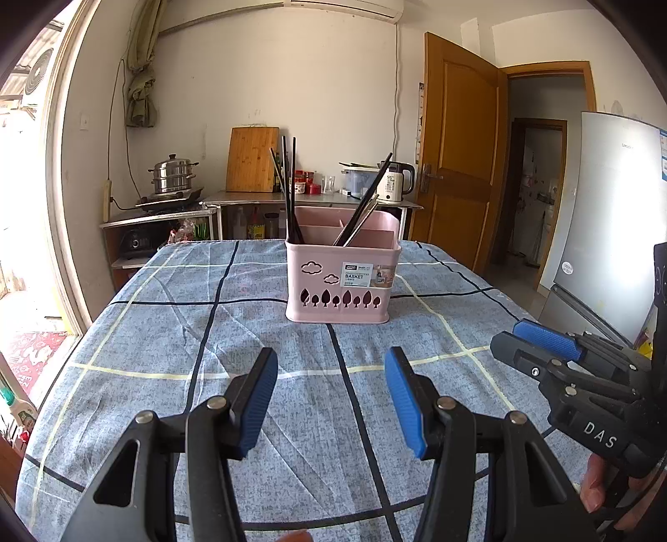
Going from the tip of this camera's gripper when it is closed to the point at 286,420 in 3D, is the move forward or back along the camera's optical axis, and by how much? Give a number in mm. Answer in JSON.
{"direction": "forward", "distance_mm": 74}

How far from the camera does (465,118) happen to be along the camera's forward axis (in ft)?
4.01

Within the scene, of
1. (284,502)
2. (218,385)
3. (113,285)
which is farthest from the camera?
(113,285)

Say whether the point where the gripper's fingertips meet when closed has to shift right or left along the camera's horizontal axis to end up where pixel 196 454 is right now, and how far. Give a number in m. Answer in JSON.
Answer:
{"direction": "left", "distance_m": 0.035}

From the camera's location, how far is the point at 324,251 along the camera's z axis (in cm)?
30.5

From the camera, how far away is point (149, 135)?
116.3 cm

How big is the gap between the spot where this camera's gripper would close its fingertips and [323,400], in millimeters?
122

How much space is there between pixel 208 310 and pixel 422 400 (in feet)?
1.10

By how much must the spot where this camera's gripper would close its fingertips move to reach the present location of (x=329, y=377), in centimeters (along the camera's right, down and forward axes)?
(0.0, 5.9, 12.6)

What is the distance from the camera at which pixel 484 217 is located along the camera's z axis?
1599mm

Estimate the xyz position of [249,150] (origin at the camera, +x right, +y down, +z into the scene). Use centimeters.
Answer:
(-50.0, -84.4, 137.7)

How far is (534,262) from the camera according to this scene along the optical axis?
3.03 m

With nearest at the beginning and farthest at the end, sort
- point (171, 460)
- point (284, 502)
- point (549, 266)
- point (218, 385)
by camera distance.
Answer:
point (171, 460), point (284, 502), point (218, 385), point (549, 266)

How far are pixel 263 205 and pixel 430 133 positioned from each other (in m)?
1.12

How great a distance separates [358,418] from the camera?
211mm

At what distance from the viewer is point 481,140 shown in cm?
131.0

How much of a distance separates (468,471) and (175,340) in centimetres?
32.5

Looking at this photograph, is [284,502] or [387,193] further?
[387,193]

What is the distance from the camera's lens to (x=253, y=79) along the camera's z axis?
1.20 meters

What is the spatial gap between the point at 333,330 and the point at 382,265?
0.10 metres

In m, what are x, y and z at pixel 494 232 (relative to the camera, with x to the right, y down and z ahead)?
(1.286, -0.423, 1.680)

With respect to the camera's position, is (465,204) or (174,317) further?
(465,204)

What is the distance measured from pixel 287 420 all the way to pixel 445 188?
64.20 inches

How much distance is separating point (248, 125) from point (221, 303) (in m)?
1.48

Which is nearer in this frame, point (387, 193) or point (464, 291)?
point (464, 291)

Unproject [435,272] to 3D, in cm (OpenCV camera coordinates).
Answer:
(23.3, -3.3, 53.5)

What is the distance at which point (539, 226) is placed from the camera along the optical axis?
2.88 metres
